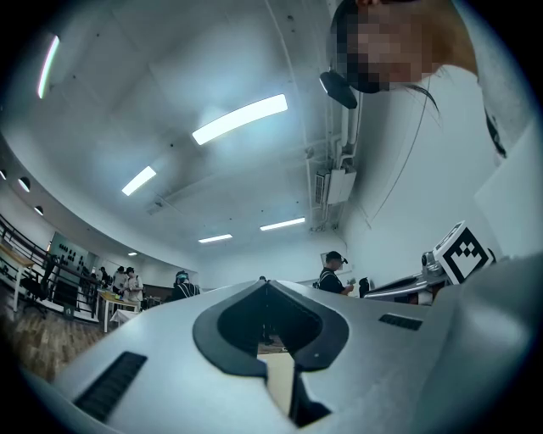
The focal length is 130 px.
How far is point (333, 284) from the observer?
140.3cm

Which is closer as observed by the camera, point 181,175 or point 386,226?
point 386,226

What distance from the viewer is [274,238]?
4.92 meters

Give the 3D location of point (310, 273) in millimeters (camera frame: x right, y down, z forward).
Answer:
(1325, 1899, 3981)

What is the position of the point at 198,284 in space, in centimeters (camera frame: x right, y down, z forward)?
(-311.9, 291.7, 470.8)

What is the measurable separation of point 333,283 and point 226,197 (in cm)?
305.0

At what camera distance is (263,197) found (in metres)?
3.43

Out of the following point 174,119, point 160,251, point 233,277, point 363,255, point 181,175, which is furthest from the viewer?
point 233,277

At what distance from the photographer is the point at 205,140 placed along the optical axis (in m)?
1.39

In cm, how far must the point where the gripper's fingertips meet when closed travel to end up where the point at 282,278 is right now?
456.0

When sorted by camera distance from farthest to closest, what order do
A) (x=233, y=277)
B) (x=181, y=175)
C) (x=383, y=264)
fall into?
1. (x=233, y=277)
2. (x=181, y=175)
3. (x=383, y=264)

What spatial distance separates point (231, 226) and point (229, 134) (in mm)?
3088

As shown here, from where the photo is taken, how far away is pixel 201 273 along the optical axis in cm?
492.8

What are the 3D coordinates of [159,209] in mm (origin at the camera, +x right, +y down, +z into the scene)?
(-3452, -220, 3189)

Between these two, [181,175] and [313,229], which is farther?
[313,229]

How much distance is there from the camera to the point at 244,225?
445.1cm

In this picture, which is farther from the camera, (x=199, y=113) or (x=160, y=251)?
(x=160, y=251)

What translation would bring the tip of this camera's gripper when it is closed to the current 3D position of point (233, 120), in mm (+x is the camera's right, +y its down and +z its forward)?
(-448, -1181, 1147)

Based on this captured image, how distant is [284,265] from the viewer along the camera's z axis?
4338mm

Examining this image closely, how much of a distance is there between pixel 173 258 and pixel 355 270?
6.29 meters

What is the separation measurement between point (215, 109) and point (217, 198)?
7.027 feet

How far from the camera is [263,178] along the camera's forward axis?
9.584 feet

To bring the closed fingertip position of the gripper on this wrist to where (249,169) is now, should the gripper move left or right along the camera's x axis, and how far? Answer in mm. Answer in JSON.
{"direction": "left", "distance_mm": 475}

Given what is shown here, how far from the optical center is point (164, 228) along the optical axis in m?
3.77

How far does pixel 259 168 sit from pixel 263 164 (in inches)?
5.53

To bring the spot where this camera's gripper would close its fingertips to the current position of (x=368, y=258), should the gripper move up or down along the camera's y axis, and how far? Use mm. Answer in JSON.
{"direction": "down", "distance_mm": 964}

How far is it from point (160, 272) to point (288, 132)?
812.2cm
